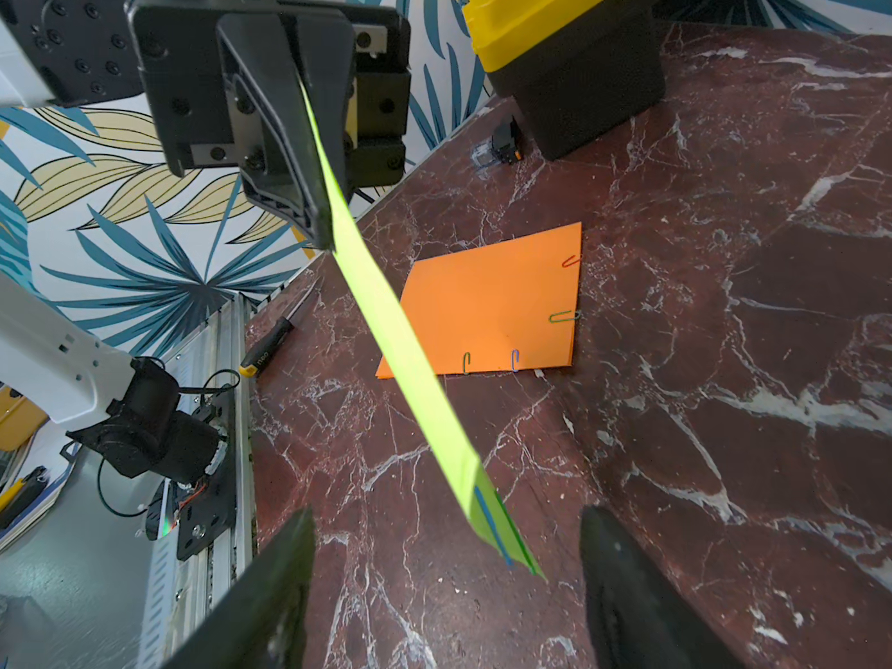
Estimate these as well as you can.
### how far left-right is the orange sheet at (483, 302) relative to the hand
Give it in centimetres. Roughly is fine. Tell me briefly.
4cm right to line up with the orange sheet at (483, 302).

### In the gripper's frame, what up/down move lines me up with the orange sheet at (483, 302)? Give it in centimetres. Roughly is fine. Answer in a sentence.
In the end effector's frame, the vertical correction needed to align with the orange sheet at (483, 302) is 12cm down.

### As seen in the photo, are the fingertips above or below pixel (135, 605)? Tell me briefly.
In the photo, the fingertips are above pixel (135, 605).

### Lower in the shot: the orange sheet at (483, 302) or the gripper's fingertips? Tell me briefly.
The gripper's fingertips are lower in the shot.

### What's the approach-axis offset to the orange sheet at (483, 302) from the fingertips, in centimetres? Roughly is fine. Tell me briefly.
Close to 32cm.

